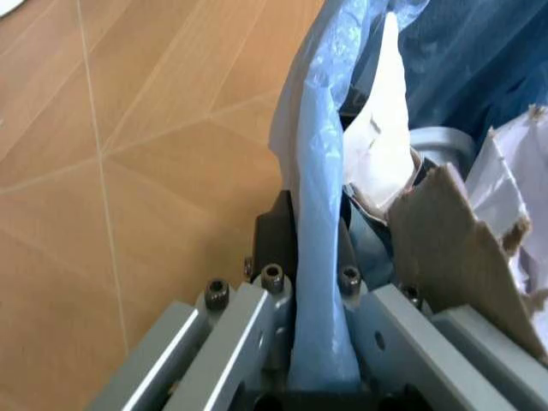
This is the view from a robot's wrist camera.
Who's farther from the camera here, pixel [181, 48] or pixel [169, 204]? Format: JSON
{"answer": "pixel [181, 48]"}
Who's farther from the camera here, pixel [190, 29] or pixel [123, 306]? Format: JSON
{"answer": "pixel [190, 29]"}
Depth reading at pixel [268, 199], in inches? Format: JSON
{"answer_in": 19.3}
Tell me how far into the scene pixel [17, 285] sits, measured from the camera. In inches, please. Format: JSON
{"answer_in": 16.1}
